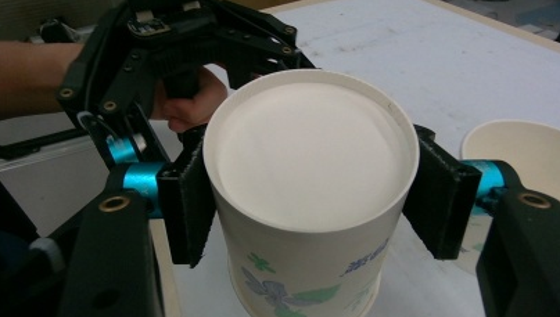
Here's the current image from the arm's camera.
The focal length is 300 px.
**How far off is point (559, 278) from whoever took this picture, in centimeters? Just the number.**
5

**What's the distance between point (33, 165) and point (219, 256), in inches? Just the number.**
55

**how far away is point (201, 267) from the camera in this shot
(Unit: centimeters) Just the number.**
21

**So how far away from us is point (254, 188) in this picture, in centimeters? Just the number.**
8

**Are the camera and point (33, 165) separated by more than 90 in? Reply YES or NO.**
NO

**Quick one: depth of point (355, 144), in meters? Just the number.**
0.08

